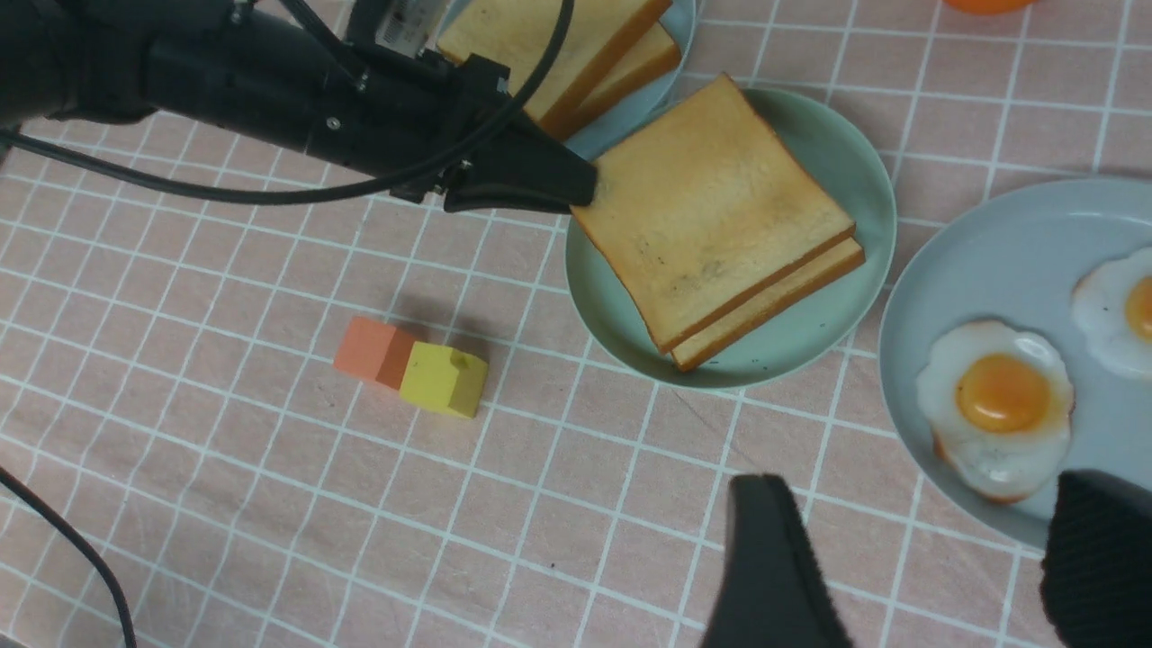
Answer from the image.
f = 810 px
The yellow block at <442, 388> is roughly 4.7 cm across.
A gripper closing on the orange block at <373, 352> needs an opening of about 4.2 cm.
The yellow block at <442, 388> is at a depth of 47.2 cm.
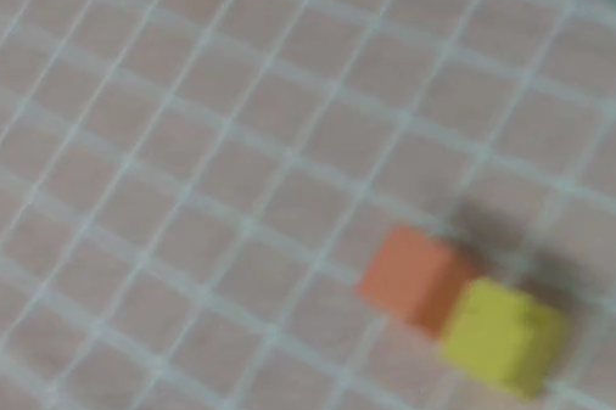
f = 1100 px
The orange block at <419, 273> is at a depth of 46.2 cm.
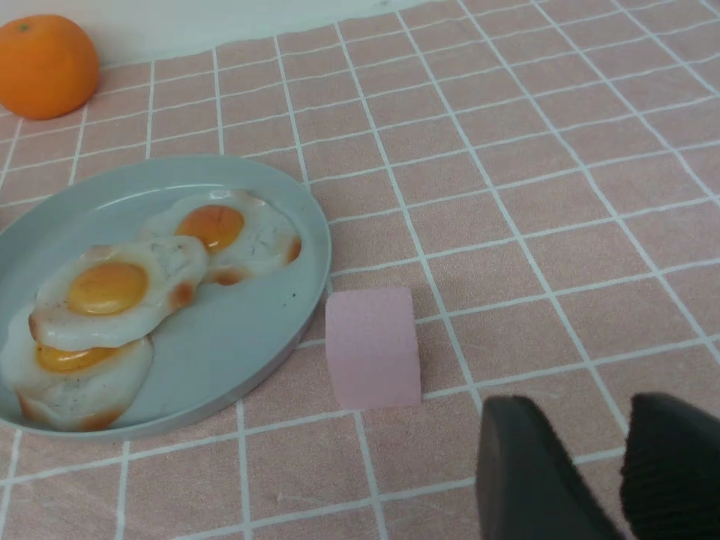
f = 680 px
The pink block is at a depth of 25.4 cm.
